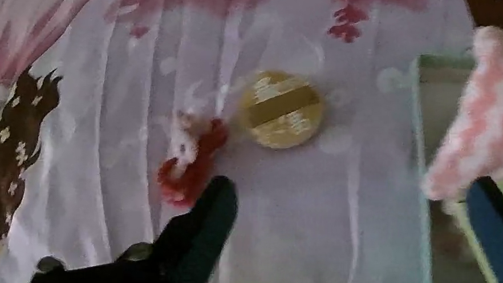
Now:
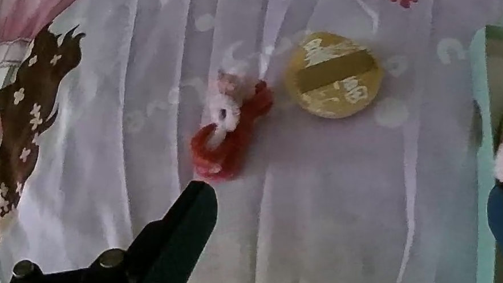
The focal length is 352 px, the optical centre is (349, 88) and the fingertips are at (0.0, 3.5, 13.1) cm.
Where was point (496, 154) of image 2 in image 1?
[425, 174]
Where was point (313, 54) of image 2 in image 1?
[262, 92]
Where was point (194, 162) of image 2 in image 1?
[161, 191]
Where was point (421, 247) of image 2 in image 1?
[367, 261]
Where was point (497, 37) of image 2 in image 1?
[431, 65]
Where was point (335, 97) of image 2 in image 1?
[281, 130]
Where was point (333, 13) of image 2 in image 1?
[282, 52]
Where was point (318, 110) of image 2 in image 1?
[267, 142]
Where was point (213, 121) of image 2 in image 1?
[175, 155]
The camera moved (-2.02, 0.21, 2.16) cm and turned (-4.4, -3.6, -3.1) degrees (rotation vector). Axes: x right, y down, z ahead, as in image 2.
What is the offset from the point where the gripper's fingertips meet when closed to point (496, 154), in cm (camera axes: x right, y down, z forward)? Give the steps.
Same point in image 1: (425, 174)
Lens distortion: too large to triangulate
Estimated depth ≈ 15.3 cm
Right of the camera ≈ 6.9 cm
Down from the camera ≈ 3.1 cm
Offset = (right, down, depth) - fingertips = (6.9, 3.1, 15.3) - (0.0, 3.5, 13.1) = (6.9, -0.4, 2.2) cm
Would closing now pinch that exact spot? no
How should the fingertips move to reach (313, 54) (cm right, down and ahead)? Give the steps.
Same point in image 1: (262, 92)
Lens distortion: too large to triangulate
Estimated depth ≈ 19.6 cm
Right of the camera = (x - centre x) · depth / focal length = (313 - 349) · 19.6 / 352 = -2.0 cm
Down from the camera = (y - centre y) · depth / focal length = (54 - 88) · 19.6 / 352 = -1.9 cm
Offset = (right, down, depth) - fingertips = (-2.0, -1.9, 19.6) - (0.0, 3.5, 13.1) = (-2.0, -5.4, 6.5) cm
Would closing now pinch that exact spot? no
